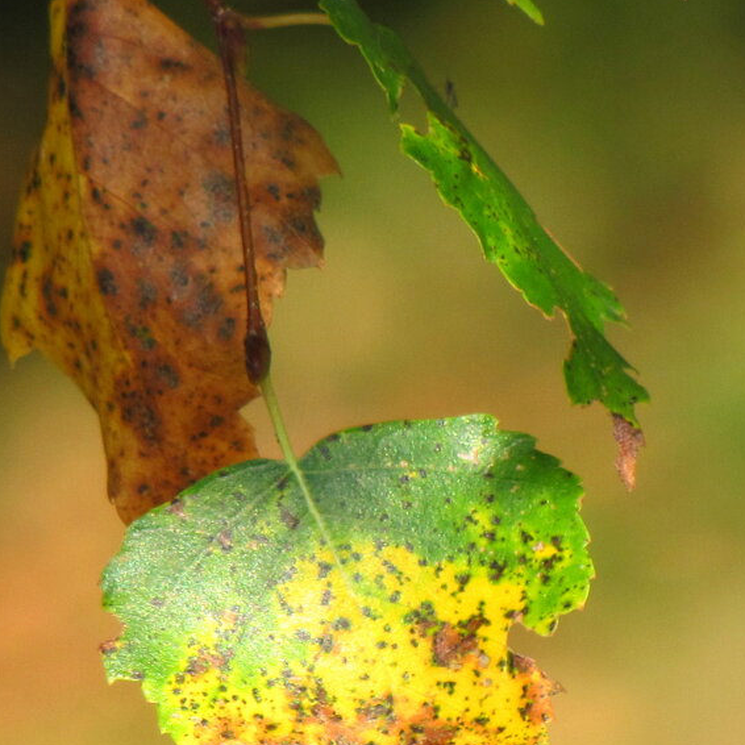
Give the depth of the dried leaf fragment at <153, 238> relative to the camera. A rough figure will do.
About 0.17 m
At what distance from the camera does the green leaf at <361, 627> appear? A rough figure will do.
About 0.15 m
